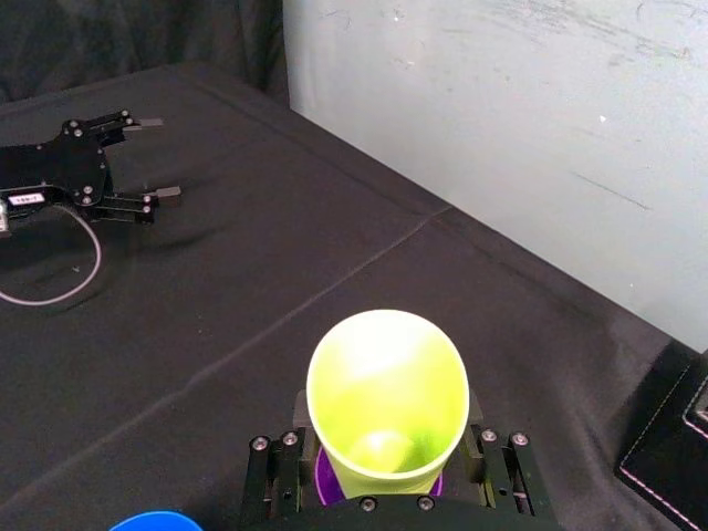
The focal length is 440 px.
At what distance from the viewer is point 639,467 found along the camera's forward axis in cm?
27.9

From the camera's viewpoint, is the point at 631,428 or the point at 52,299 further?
the point at 52,299

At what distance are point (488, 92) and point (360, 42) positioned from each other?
31.3 cm

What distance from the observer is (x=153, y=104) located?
655 millimetres

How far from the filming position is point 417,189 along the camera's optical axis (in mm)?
528

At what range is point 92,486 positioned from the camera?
28.2 centimetres

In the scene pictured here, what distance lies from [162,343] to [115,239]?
15.2cm

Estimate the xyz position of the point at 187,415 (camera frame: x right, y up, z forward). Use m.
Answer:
(-0.125, -0.105, 0.319)

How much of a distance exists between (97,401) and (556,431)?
1.124 ft

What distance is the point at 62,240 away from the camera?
1.443 ft

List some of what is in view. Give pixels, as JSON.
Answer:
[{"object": "yellow-green cup", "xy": [384, 388]}]

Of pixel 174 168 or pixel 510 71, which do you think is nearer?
pixel 174 168

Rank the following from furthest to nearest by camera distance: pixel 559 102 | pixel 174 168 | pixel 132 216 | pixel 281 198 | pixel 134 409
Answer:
pixel 559 102, pixel 174 168, pixel 281 198, pixel 132 216, pixel 134 409

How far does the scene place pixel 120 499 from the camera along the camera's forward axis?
0.911ft

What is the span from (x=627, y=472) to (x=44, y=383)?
0.426m

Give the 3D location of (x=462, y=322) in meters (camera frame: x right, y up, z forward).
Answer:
(0.094, -0.045, 0.389)

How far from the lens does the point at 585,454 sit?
309 millimetres

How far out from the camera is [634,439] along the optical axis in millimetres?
317
